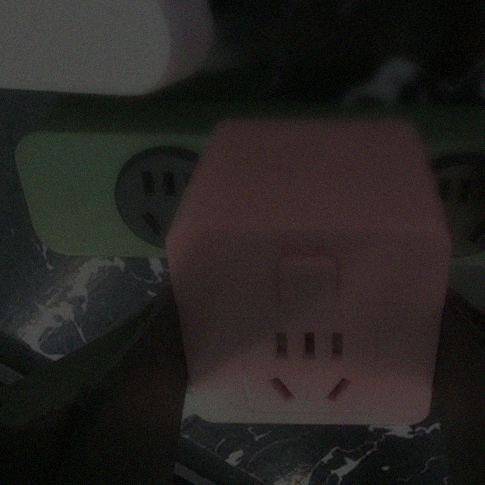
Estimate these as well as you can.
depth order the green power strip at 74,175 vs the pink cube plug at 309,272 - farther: green power strip
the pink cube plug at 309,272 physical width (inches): 2
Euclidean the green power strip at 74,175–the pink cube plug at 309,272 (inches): 4
